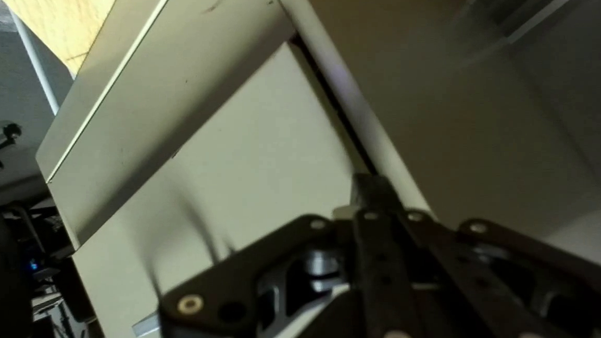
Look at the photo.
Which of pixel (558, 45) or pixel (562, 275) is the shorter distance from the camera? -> Pixel (562, 275)
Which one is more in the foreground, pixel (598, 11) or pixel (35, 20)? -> Pixel (35, 20)
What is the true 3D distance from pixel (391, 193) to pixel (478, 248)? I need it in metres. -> About 0.040 meters
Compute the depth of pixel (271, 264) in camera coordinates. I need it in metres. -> About 0.100 meters
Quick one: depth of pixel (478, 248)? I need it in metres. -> About 0.115 meters
